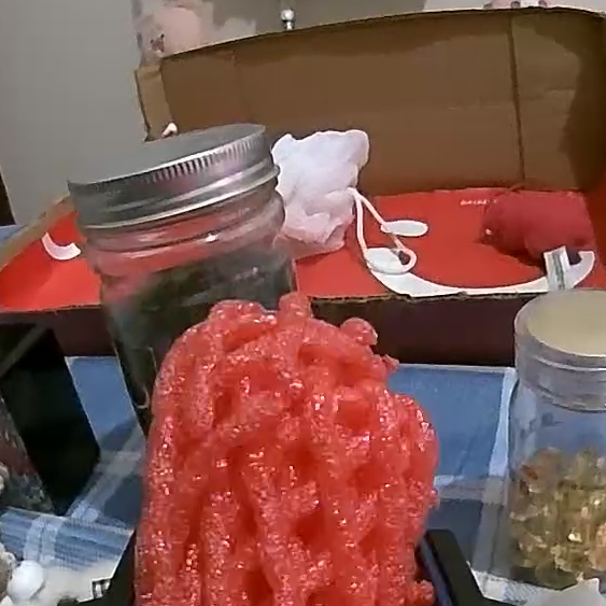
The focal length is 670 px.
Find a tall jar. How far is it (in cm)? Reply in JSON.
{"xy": [590, 349], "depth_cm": 14.1}
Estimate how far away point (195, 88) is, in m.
0.502
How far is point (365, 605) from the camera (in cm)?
8.8
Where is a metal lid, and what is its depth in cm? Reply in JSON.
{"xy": [200, 169], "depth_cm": 15.1}
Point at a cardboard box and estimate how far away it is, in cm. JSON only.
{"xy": [511, 96], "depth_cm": 43.4}
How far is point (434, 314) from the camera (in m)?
0.258
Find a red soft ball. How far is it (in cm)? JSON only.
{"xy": [291, 495], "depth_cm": 9.0}
